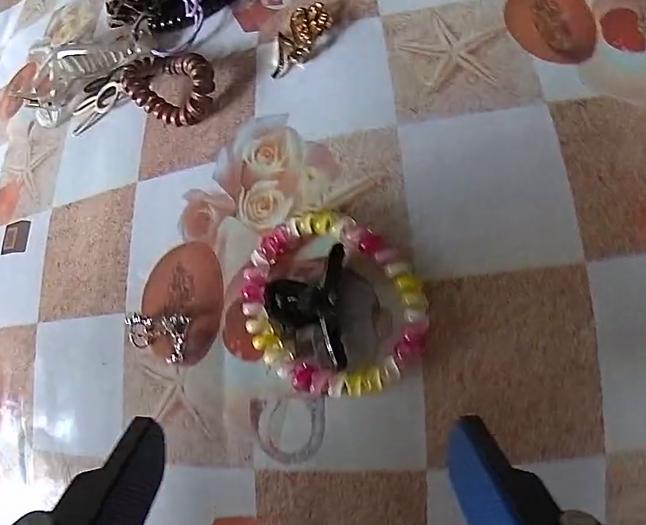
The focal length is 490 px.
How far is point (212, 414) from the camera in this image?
181 millimetres

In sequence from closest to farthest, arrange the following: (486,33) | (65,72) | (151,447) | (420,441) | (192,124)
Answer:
(151,447) < (420,441) < (486,33) < (192,124) < (65,72)

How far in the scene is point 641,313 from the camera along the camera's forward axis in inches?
5.58

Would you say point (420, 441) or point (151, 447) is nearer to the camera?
point (151, 447)

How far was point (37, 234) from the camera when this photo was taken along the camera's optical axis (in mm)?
243

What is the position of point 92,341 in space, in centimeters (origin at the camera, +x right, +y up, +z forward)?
(-10.8, -3.6, 20.9)

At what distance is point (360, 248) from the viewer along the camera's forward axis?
17.5 centimetres

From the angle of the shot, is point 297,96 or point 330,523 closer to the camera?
point 330,523

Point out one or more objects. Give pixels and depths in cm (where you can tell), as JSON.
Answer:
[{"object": "silver charm", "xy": [155, 329], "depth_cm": 20.0}, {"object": "colourful bead bracelet", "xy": [398, 346]}]

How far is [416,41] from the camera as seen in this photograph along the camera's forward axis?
0.20 metres

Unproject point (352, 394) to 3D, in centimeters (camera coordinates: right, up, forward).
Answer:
(1.0, -4.4, 16.2)

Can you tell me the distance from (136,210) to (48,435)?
0.394ft

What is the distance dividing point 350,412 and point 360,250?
0.06 metres

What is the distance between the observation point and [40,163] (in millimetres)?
261

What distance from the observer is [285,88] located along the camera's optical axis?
217 millimetres

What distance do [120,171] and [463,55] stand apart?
0.17m

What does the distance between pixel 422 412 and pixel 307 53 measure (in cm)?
16.4

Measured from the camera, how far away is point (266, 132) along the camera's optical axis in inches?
8.35
